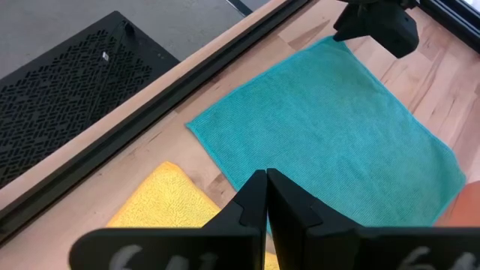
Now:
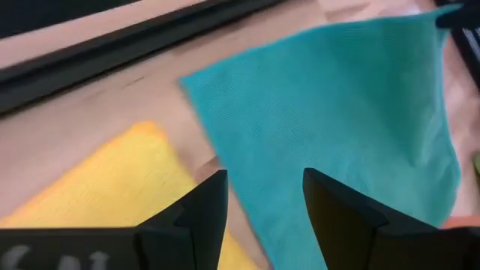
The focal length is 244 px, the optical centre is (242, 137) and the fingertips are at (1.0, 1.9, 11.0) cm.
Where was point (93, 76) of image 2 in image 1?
[127, 142]
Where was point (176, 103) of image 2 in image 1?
[187, 141]
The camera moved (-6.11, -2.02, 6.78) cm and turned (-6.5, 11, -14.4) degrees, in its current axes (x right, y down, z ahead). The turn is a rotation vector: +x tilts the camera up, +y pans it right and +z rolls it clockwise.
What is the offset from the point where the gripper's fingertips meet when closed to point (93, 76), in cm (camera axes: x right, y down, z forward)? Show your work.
In image 1: (127, 142)
Lens distortion: small, but the parallax is too slight for a reliable depth
Estimated depth ≈ 16.7 cm
Right of the camera ≈ -10.3 cm
Down from the camera ≈ -4.3 cm
From the fingertips = (right, down, depth) - fingertips = (-10.3, -4.3, 16.7) - (1.0, 1.9, 11.0) = (-11.3, -6.2, 5.7) cm
Is that point where the fingertips would close? no
